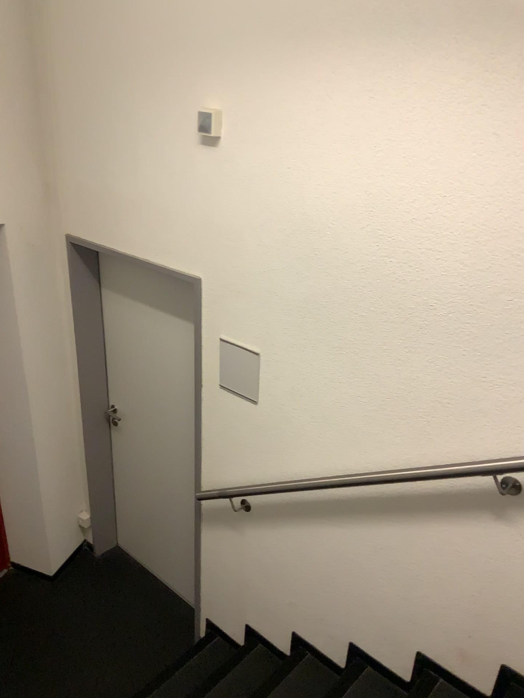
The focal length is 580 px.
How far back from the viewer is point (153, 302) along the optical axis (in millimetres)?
2797

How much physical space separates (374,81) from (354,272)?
548mm

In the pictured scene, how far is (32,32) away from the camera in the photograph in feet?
8.55

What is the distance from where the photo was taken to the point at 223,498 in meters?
2.56

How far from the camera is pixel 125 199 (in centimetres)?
249

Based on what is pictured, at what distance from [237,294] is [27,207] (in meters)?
1.21

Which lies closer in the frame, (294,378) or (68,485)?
(294,378)

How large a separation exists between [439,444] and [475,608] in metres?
0.56

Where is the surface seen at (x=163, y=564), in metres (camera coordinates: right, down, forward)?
(-0.57, 1.30, 3.38)

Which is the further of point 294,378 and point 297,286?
point 294,378

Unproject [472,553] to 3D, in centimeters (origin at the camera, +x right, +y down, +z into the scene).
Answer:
(66, 66, 180)

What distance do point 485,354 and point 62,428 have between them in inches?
96.8

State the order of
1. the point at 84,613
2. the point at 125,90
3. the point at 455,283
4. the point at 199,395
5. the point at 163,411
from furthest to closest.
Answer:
the point at 84,613
the point at 163,411
the point at 199,395
the point at 125,90
the point at 455,283

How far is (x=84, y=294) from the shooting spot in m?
3.08

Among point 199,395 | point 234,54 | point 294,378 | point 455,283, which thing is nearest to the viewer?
point 455,283

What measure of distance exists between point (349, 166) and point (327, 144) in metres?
0.10

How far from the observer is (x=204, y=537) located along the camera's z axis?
2789 millimetres

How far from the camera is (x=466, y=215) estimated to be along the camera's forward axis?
60.2 inches

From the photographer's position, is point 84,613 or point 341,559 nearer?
point 341,559

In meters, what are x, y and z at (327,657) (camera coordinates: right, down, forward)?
(0.27, 1.30, 2.38)

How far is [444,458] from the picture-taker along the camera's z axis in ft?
5.85

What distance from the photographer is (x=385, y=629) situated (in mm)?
2137

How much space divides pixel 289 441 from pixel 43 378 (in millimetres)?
1538
